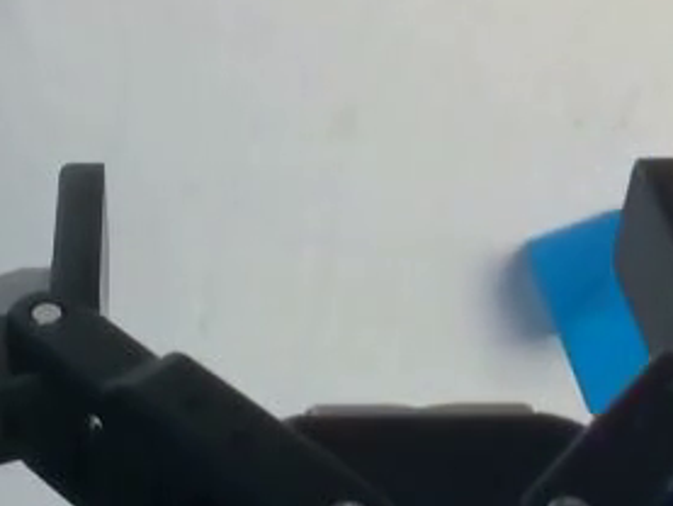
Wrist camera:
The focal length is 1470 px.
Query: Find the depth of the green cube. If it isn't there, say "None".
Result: None
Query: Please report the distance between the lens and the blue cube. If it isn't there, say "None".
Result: 53.2 centimeters.
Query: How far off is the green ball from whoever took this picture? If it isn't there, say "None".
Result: None
